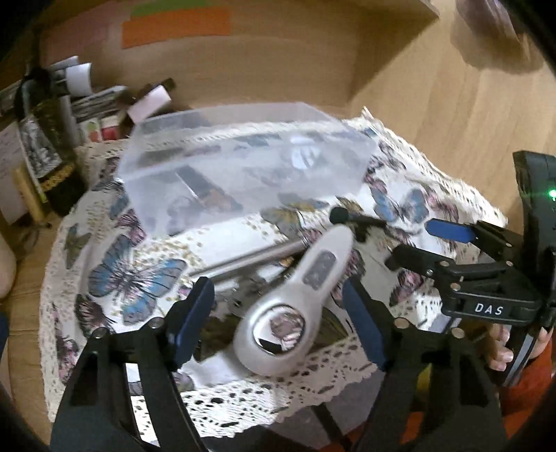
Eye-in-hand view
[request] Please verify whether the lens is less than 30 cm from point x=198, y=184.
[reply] Yes
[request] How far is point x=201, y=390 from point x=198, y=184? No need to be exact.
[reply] Approximately 15 cm
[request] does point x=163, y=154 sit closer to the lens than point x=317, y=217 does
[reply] No
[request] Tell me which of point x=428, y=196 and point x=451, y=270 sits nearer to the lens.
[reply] Point x=451, y=270
